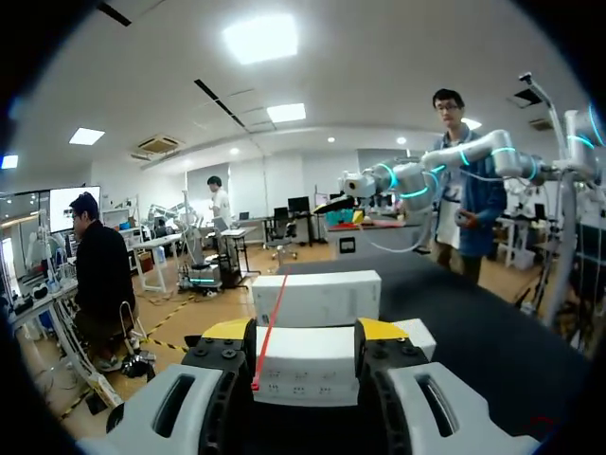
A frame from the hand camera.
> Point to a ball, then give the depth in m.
No ball in view.
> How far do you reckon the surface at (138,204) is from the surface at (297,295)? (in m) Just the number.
4.93
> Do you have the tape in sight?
Yep.
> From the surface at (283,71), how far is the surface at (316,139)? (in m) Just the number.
2.67
